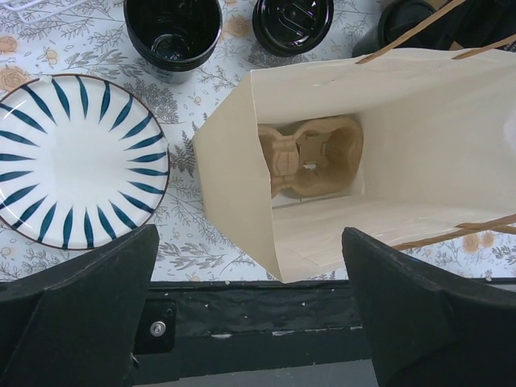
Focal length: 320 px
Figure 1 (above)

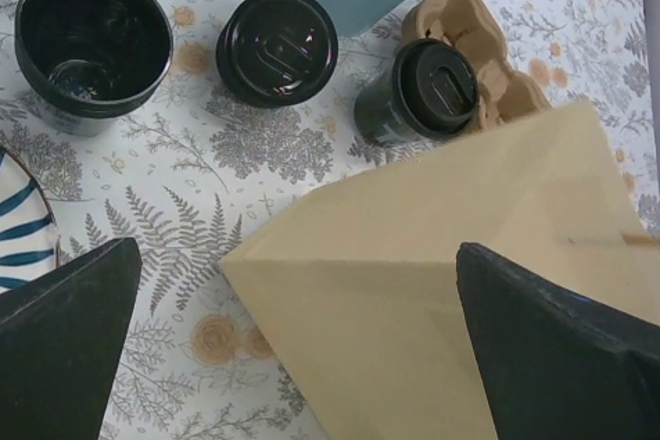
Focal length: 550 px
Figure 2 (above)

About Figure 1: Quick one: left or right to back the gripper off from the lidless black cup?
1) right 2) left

1

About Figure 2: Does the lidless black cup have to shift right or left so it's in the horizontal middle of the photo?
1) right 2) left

1

